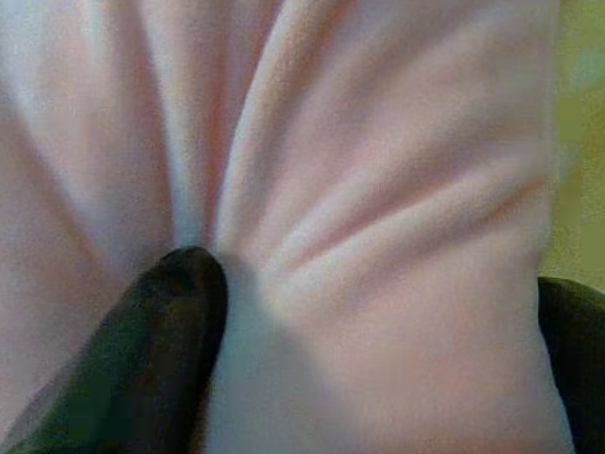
Please report the distance between the lens and pixel 70,148.
A) 19.4 cm B) 9.4 cm C) 4.6 cm D) 39.9 cm
B
Checking: how far is pixel 441,231 from my camera right now?
A) 8.3 cm B) 5.8 cm
A
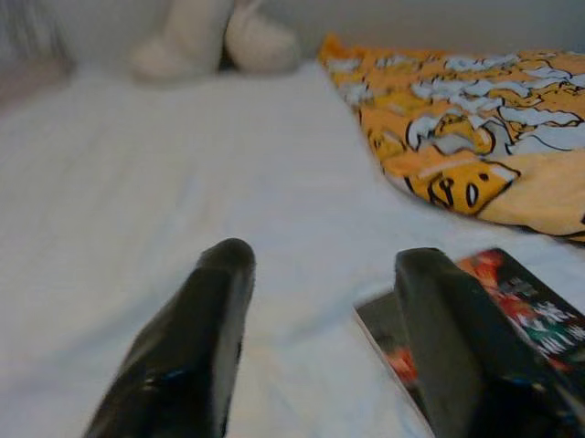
Please report the distance between the lens and pixel 425,150.
A) 100.5 cm B) 50.0 cm
B
Checking: how far is pixel 449,182 from my camera right now?
A) 42.5 cm B) 85.6 cm C) 348.0 cm D) 172.6 cm
A
